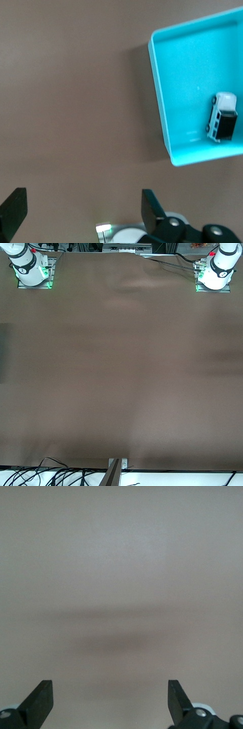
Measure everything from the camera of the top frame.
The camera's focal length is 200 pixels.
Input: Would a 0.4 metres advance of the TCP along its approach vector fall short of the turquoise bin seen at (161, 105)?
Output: nope
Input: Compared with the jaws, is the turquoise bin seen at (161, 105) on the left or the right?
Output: right
